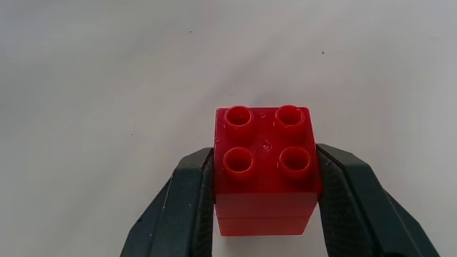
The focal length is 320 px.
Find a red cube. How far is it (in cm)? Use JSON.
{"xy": [263, 167], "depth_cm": 8.7}
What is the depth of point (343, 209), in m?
0.07
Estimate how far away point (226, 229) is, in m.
0.11
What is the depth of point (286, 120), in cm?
9.6
